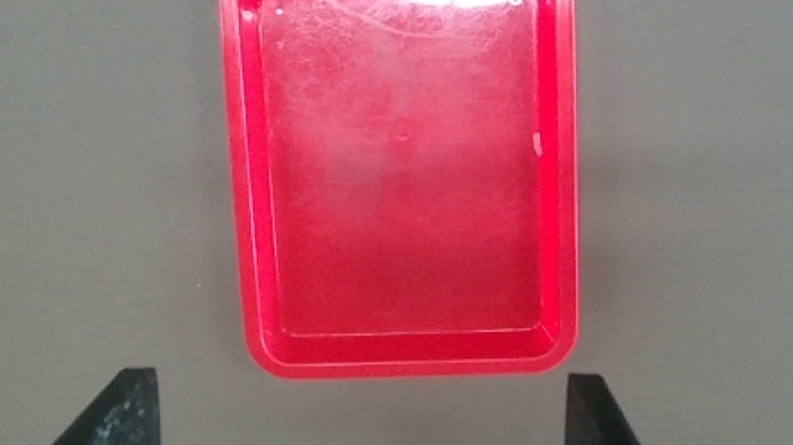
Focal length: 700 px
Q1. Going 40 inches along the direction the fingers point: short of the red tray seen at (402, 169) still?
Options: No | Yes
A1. No

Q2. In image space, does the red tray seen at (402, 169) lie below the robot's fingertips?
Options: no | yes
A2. no

